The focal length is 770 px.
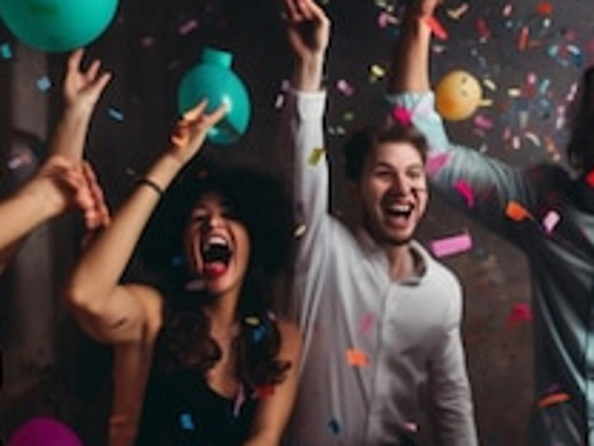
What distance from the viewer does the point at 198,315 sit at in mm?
2409

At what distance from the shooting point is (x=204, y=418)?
7.45ft

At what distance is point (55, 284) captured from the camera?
395 centimetres

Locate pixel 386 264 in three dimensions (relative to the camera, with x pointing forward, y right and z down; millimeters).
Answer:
(2529, 301, 135)

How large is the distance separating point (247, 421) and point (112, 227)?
0.65 m

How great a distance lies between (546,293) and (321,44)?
0.96 metres

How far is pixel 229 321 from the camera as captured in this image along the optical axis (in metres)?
2.45

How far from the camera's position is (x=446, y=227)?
11.3ft

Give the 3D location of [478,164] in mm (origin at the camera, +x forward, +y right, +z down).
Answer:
(2265, 542, -176)

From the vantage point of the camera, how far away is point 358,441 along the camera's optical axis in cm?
239

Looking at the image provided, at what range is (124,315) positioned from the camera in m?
2.24

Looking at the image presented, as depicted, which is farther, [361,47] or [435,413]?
[361,47]

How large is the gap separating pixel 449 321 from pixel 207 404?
2.49 feet

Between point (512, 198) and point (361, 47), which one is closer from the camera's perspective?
point (512, 198)

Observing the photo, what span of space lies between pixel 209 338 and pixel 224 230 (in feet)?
1.14

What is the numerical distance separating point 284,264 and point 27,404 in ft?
5.19

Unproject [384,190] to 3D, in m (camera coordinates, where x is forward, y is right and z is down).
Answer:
(2.47, 0.29, -0.10)

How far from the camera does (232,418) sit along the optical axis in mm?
2291

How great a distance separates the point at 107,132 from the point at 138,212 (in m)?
1.78

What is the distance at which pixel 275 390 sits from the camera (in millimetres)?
2328
